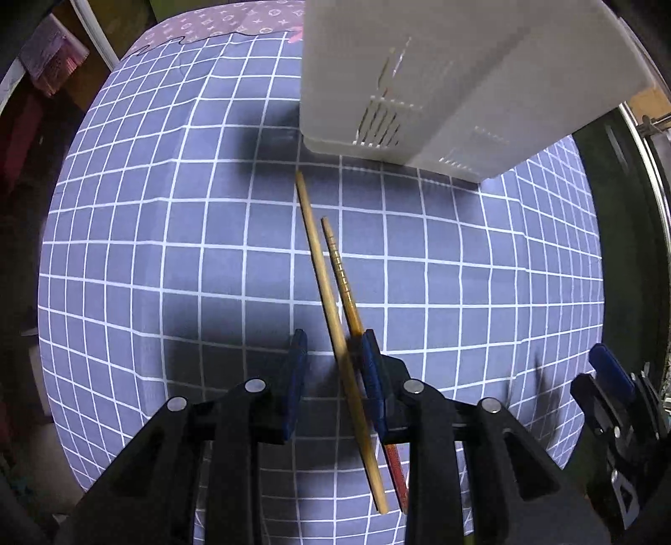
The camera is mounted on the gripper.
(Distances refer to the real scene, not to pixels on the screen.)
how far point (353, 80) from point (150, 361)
0.183 meters
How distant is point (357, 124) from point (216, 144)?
0.093 meters
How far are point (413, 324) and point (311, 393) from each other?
0.072 meters
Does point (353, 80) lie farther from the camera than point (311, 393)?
no
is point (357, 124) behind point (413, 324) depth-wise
no
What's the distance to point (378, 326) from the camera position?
0.144 meters
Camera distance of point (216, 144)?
0.141 meters
